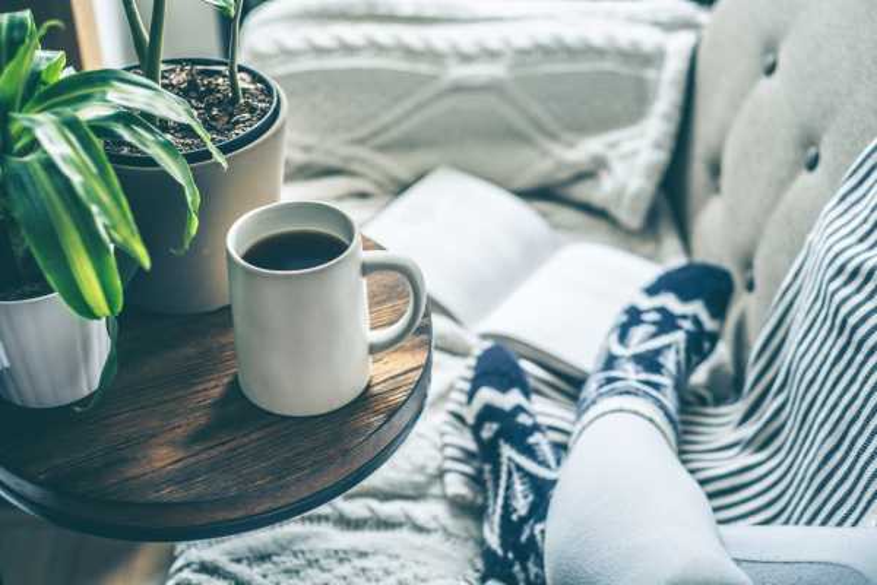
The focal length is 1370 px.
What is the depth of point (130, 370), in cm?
84.0
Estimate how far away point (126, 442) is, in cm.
79.8
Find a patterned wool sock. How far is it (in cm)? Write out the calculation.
Location: (658, 347)
Endpoints: (572, 443), (718, 266)
Span in the image = sqrt((718 - 572)^2 + (443 - 266)^2) = 229 px
Physical span: about 17.2 cm
Distance from the camera = focal length * physical span / span in the image = 1370 * 17.2 / 229 = 102.9 cm
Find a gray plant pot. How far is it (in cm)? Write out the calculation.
Location: (215, 215)
Endpoints: (139, 306), (282, 92)
Span in the image = sqrt((282 - 139)^2 + (306 - 92)^2) = 257 px
Physical span: about 15.6 cm
Distance from the camera = focal length * physical span / span in the image = 1370 * 15.6 / 257 = 83.2 cm
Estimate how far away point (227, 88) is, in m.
0.868
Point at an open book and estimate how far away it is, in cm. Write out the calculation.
Location: (510, 268)
Endpoints: (390, 204), (613, 323)
Span in the image = sqrt((613 - 390)^2 + (323 - 204)^2) = 253 px
Physical span: about 21.2 cm
Distance from the camera = focal length * physical span / span in the image = 1370 * 21.2 / 253 = 114.8 cm
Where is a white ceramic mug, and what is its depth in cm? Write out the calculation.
Location: (310, 313)
Endpoints: (310, 202), (310, 414)
Span in the image = 414 - 202 = 212 px
Physical span: about 12.2 cm
Distance from the camera = focal length * physical span / span in the image = 1370 * 12.2 / 212 = 78.8 cm
